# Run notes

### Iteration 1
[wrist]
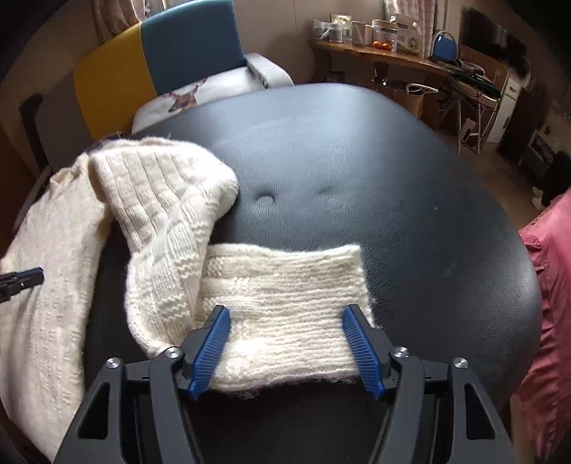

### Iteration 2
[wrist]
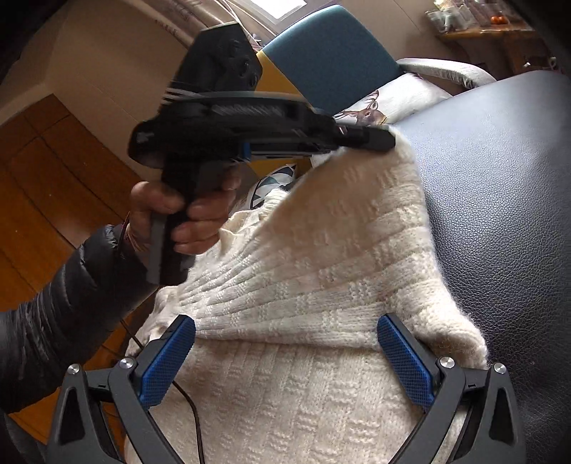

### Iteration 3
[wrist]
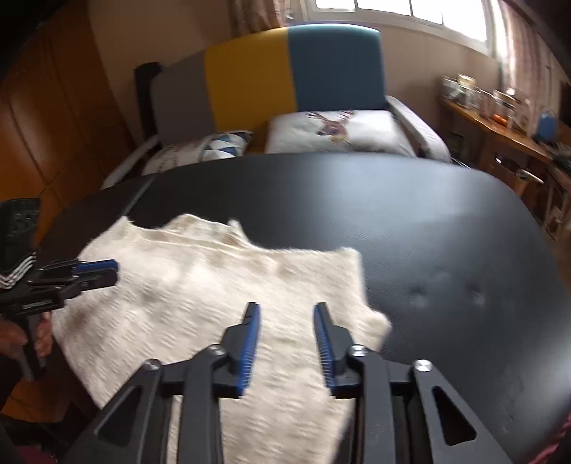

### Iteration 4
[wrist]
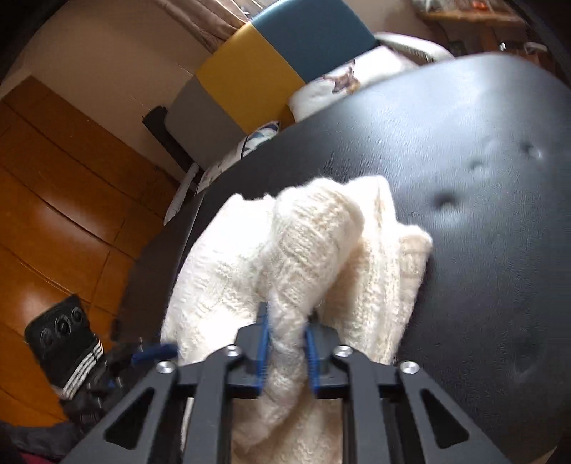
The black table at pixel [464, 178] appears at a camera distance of 188 mm.
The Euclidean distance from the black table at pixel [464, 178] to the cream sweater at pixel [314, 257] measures 232 mm.
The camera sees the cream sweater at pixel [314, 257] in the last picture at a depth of 115 mm.
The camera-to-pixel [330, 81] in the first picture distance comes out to 952 mm.
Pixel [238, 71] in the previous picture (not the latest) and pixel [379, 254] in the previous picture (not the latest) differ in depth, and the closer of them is pixel [379, 254] in the previous picture (not the latest).
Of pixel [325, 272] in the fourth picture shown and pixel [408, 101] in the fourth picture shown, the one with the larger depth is pixel [408, 101] in the fourth picture shown.
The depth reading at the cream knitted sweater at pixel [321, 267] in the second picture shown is 158 mm.
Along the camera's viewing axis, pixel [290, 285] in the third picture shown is 233 mm out.
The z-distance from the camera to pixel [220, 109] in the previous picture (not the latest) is 804 mm.
